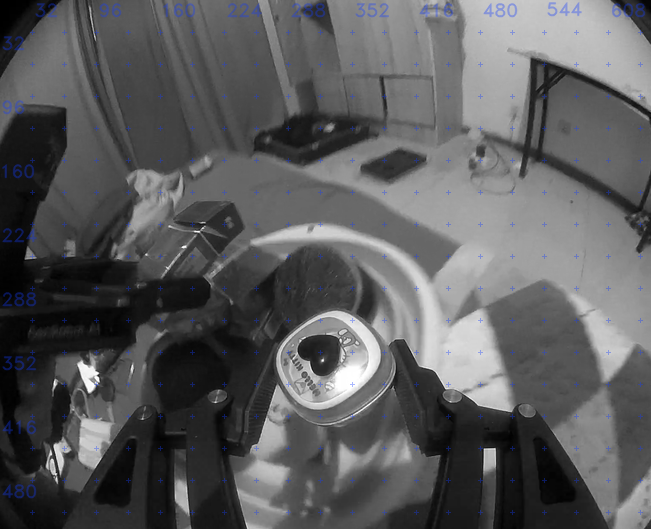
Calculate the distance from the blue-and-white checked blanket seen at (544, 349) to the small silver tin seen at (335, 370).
186 mm.

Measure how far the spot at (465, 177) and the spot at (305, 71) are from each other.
1461 mm.

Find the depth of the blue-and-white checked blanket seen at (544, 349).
154 mm.

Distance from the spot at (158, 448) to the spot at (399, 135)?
1915 mm.

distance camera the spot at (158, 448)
52 mm.

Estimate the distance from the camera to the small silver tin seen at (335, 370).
96 mm.

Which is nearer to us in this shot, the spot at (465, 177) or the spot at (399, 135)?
The spot at (465, 177).

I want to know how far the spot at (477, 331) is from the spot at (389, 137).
1809 mm.

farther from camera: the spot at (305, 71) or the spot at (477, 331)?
The spot at (305, 71).

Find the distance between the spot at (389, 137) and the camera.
1687 mm.

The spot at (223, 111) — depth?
1581 mm.

